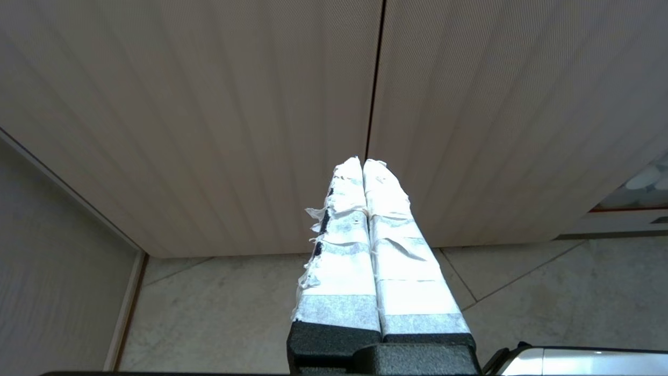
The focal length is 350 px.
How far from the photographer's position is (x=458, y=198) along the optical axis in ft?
1.83

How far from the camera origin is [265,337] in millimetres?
667

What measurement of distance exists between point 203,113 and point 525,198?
50.2cm

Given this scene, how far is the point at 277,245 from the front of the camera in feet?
2.21

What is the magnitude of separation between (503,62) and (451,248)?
20.27 inches

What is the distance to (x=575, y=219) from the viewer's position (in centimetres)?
64.1

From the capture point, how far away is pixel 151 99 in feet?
1.16

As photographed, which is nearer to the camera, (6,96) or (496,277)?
(6,96)

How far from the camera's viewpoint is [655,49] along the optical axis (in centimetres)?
33.2

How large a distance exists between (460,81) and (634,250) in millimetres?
726

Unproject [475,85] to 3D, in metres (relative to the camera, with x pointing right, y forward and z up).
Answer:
(0.144, 0.357, 0.104)

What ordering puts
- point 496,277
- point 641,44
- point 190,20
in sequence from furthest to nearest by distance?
point 496,277
point 641,44
point 190,20

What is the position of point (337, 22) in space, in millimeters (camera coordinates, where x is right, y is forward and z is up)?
(2, 292, 137)

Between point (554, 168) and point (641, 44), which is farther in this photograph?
point (554, 168)

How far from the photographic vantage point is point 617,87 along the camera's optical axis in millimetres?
369

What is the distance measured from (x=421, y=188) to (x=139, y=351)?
60.2 centimetres

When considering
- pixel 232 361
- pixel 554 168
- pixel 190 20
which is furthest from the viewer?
pixel 232 361

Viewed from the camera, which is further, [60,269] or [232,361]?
[232,361]

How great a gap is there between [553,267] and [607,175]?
1.003ft

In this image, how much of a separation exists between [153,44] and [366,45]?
0.18m

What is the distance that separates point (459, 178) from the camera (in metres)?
0.51

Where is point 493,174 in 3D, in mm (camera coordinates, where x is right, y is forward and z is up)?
(228, 500, 19)

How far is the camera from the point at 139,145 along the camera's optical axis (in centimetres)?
41.2
